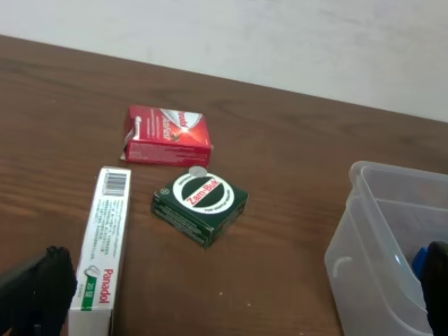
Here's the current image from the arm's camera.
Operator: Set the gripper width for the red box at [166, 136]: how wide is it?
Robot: 86 mm
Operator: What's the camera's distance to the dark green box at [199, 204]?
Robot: 319 mm
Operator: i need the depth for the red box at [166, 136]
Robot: 383 mm
